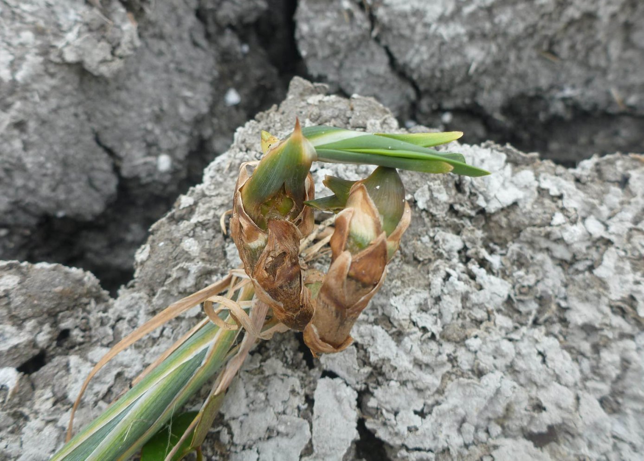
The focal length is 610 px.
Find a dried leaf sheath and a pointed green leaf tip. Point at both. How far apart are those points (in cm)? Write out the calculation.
Dried leaf sheath: pixel (351, 271), depth ≈ 15.1 cm
Pointed green leaf tip: pixel (389, 150), depth ≈ 15.4 cm
Difference in the image plane ≈ 3.2 cm
Depth difference = 15.4 - 15.1 = 0.3 cm
Straight-line distance = √(difference in the image plane² + depth difference²) = √(3.2² + 0.3²) = 3.2 cm
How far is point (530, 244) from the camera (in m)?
0.22
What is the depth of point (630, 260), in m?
0.21
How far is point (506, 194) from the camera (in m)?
0.22
